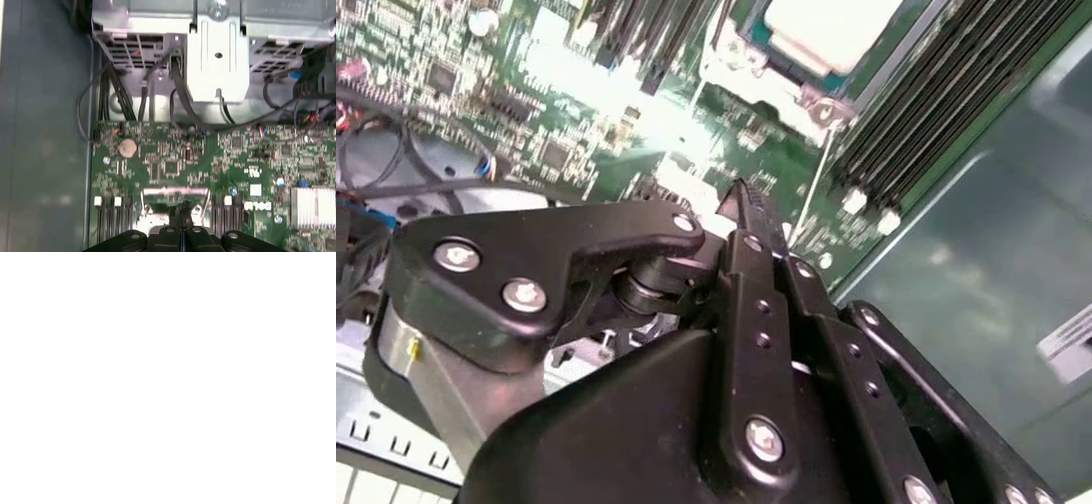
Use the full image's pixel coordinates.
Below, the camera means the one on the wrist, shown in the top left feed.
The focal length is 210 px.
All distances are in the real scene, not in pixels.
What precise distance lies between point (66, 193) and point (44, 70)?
0.102m

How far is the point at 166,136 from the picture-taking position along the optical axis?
0.238 metres

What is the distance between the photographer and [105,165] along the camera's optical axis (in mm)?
233

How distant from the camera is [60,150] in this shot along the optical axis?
166 millimetres

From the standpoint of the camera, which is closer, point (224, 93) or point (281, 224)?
point (224, 93)

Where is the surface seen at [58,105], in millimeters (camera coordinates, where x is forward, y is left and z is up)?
(163, 86, 18)

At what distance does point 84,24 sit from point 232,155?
200 millimetres

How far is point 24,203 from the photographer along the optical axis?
0.122 metres

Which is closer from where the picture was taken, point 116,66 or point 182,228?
point 182,228

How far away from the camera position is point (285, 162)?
24.1cm

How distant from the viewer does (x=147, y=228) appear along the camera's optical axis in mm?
226

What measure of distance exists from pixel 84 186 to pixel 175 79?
0.482 ft

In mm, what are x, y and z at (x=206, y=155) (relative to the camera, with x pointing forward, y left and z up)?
(238, -45, -30)

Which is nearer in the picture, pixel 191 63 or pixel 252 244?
pixel 252 244

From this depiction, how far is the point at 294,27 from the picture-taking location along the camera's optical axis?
0.542ft

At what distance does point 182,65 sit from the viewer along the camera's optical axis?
17.8 cm

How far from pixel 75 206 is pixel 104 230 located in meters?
0.053
